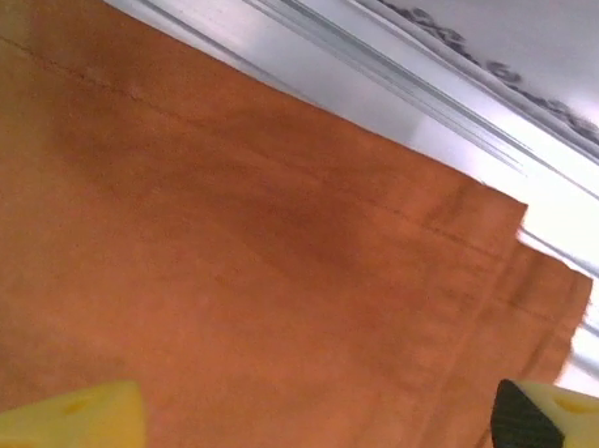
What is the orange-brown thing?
It is a piece of fabric with stitched edges.
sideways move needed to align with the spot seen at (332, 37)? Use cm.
0.4 cm right
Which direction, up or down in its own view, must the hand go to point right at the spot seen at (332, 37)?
up
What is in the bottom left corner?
It is a yellow gripper fingertip.
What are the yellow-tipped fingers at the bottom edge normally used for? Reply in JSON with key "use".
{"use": "gripping and picking up objects"}
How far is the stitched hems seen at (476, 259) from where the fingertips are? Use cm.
approximately 8.6 cm
